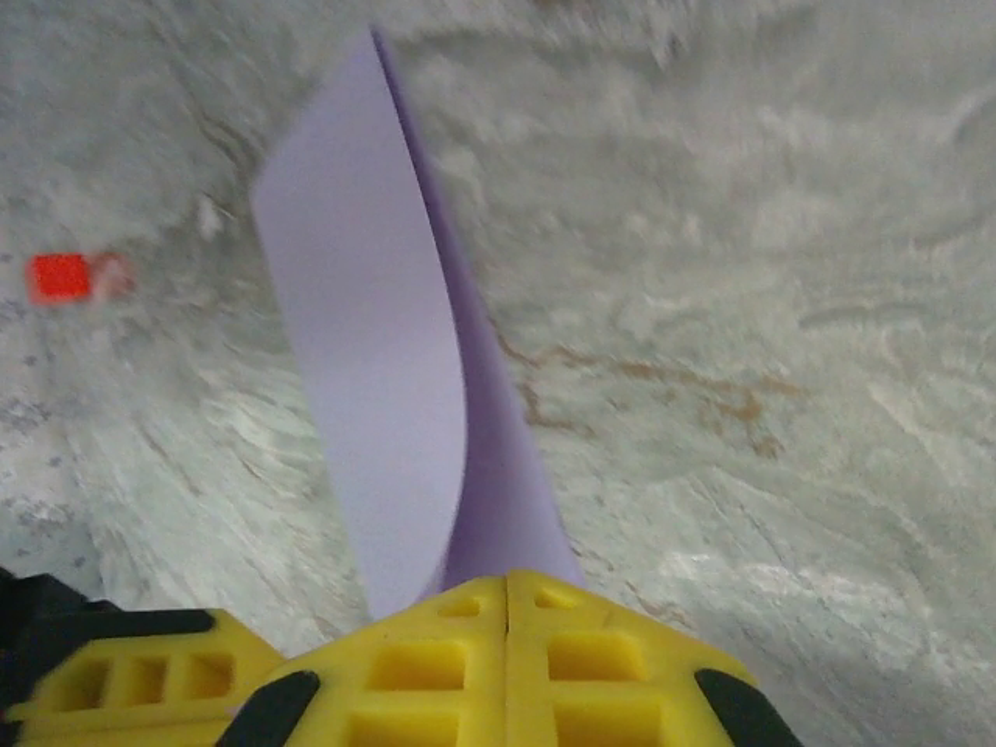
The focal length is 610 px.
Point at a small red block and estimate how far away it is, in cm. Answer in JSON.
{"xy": [56, 276], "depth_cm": 43.1}
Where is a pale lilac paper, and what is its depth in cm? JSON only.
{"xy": [441, 486], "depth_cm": 17.5}
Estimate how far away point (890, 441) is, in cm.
9.1
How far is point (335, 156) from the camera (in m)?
0.183
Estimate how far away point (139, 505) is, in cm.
46.0
